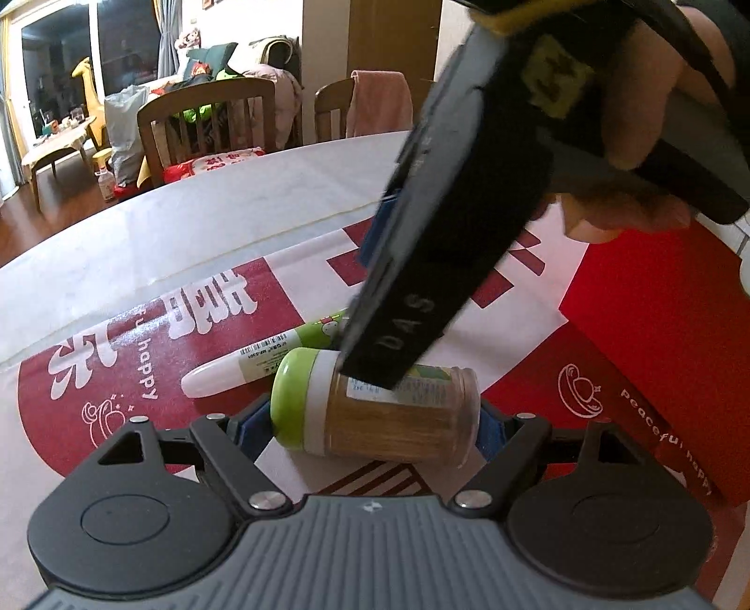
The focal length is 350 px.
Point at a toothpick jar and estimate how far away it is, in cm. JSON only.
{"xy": [380, 408], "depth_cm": 12.1}
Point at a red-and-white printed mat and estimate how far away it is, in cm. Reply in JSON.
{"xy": [141, 376], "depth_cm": 17.0}
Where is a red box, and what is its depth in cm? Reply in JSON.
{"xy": [656, 338], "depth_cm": 15.2}
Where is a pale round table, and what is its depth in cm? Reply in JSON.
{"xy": [211, 211], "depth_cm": 29.6}
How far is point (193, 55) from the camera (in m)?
2.553
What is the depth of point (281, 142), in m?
1.601
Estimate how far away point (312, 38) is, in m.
1.452
